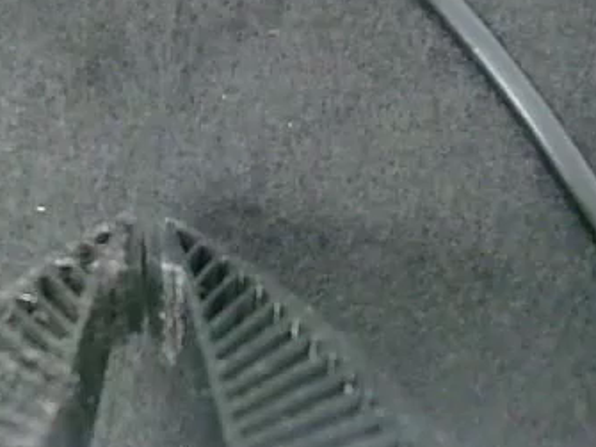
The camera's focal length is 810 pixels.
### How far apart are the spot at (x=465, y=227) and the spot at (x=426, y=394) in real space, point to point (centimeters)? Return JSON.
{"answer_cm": 2.8}

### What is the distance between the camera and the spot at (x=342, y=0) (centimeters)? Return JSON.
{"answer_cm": 13.9}

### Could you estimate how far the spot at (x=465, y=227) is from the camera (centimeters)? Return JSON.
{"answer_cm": 14.2}

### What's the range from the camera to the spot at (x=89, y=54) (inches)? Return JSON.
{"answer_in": 5.2}

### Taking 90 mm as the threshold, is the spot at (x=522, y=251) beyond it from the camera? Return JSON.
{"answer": true}

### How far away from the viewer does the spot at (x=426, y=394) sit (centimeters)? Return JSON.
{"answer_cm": 14.2}

